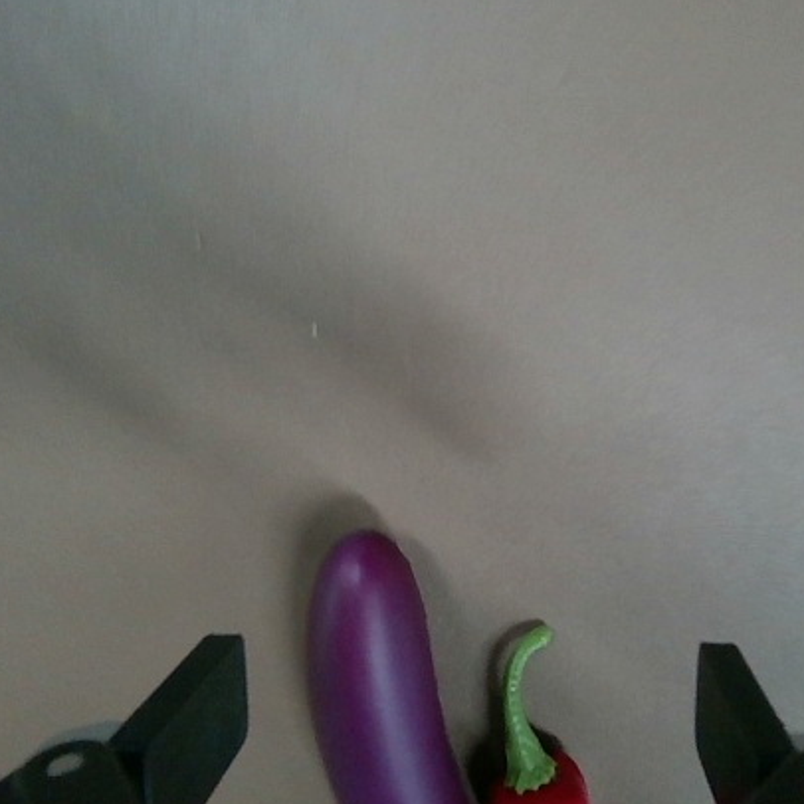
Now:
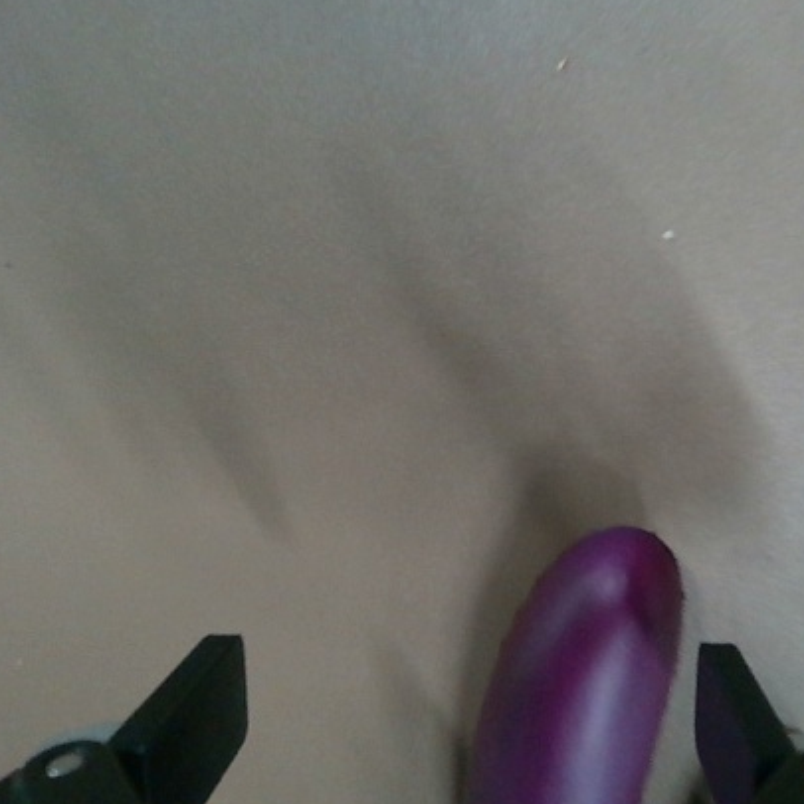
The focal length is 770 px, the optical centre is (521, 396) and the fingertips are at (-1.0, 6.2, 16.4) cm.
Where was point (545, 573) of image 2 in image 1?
[316, 579]
